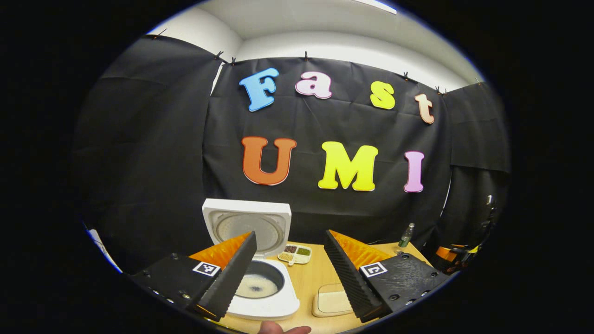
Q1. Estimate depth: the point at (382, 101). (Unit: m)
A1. Approx. 0.691 meters.

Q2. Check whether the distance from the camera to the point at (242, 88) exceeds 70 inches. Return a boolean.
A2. False

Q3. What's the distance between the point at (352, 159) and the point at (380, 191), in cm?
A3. Approx. 26.8 centimeters.

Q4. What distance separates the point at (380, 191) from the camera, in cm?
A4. Approx. 74.3 centimeters.

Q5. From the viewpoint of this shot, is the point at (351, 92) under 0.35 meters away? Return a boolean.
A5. False

